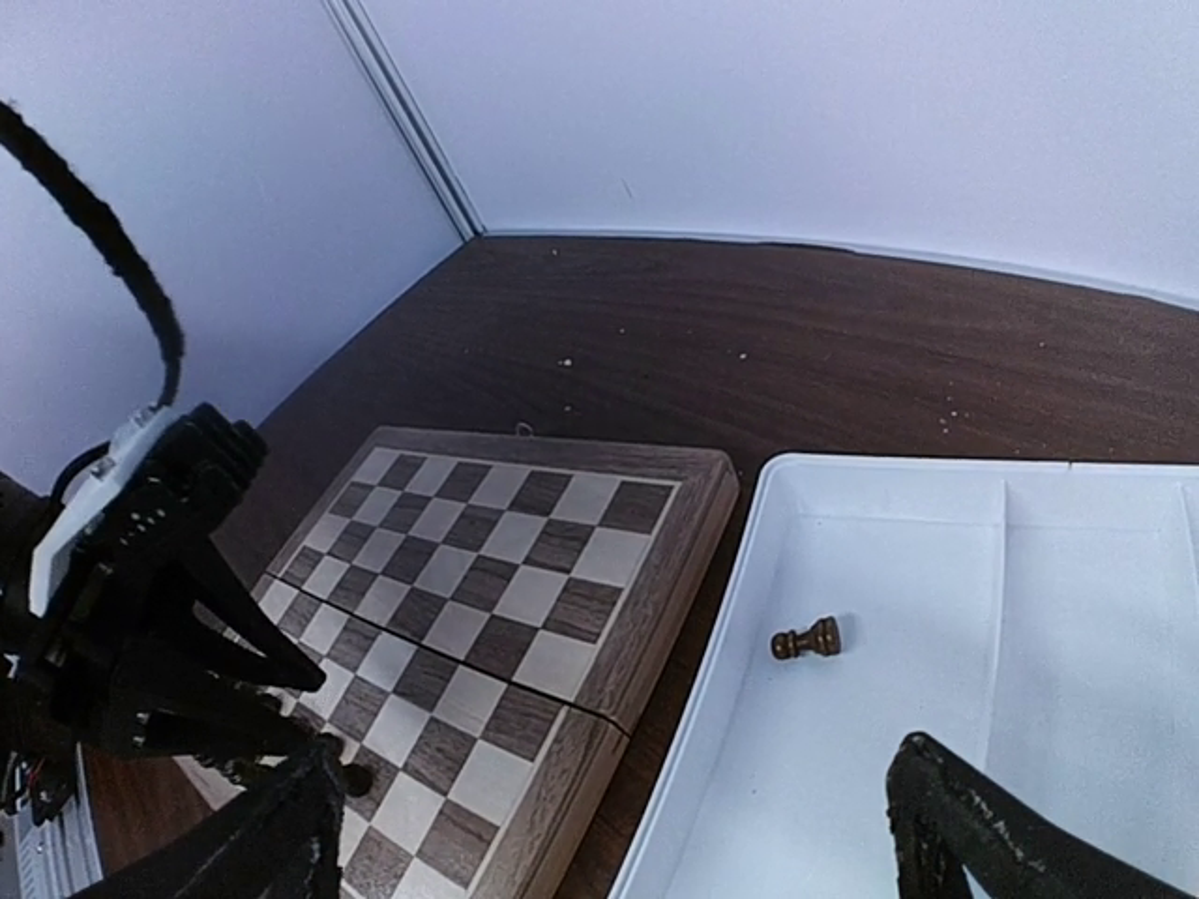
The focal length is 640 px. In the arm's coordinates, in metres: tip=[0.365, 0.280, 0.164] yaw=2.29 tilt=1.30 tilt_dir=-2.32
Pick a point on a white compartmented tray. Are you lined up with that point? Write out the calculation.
White compartmented tray: pixel (1014, 600)
Where the gripper would land, going straight down: (774, 895)
Offset right in the image ≈ 0.117 m
Offset up in the image ≈ 0.091 m
Image right, in the arm's axes = (cos(yaw), sin(yaw)) = (cos(2.29), sin(2.29)) = (-0.659, 0.752)
Image up, in the arm's axes = (-sin(yaw), cos(yaw)) = (-0.752, -0.659)
Move = offset right * image right + offset up * image up = 0.117 * (-0.659, 0.752) + 0.091 * (-0.752, -0.659) = (-0.146, 0.028) m
New position = tip + move = (0.365, 0.280) + (-0.146, 0.028) = (0.219, 0.308) m
Length of the move = sqrt((-0.146)^2 + 0.028^2) = 0.149 m
Lined up (within 0.02 m)? 0.149 >= 0.02, so no
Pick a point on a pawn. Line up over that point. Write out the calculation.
Pawn: pixel (821, 637)
Where the gripper would land, going straight down: (774, 895)
Offset right in the image ≈ 0.034 m
Offset up in the image ≈ 0.095 m
Image right, in the arm's axes = (cos(yaw), sin(yaw)) = (cos(2.29), sin(2.29)) = (-0.659, 0.752)
Image up, in the arm's axes = (-sin(yaw), cos(yaw)) = (-0.752, -0.659)
Move = offset right * image right + offset up * image up = 0.034 * (-0.659, 0.752) + 0.095 * (-0.752, -0.659) = (-0.094, -0.037) m
New position = tip + move = (0.365, 0.280) + (-0.094, -0.037) = (0.271, 0.243) m
Length of the move = sqrt((-0.094)^2 + (-0.037)^2) = 0.101 m
Lined up before moving (within 0.02 m)? 0.101 >= 0.02, so no
